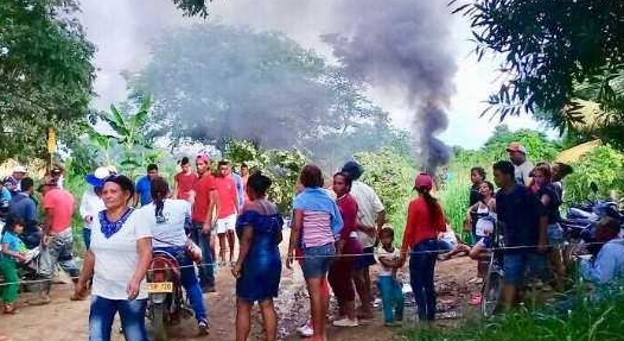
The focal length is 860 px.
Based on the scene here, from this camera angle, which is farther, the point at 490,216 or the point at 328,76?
the point at 328,76

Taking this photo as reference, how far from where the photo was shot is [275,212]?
7545mm

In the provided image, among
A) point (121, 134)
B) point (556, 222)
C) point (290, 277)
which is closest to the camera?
point (556, 222)

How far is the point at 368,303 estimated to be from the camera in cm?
945

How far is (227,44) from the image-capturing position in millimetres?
35850

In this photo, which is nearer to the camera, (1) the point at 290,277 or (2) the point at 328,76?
(1) the point at 290,277

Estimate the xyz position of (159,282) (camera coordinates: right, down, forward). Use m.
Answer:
(-1.42, 1.04, 8.06)

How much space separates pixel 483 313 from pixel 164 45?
29820mm

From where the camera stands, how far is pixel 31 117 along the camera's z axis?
1615 cm

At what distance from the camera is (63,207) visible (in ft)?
37.4

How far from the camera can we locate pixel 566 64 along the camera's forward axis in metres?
6.12

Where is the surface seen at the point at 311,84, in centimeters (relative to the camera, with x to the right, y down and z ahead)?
(-2, -353, 3563)

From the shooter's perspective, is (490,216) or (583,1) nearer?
(583,1)

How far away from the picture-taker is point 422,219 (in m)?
8.50

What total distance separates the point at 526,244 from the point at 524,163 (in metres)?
3.23

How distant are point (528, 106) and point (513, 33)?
539mm

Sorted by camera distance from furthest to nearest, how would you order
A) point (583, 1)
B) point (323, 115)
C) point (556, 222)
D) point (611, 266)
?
point (323, 115) > point (556, 222) > point (611, 266) > point (583, 1)

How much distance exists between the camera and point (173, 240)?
8553mm

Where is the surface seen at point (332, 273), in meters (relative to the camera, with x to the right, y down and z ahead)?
(0.22, 1.09, 9.10)

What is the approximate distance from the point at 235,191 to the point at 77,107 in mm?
5624

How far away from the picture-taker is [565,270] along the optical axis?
923 cm

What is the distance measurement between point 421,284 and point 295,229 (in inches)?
58.0

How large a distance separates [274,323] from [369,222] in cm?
193
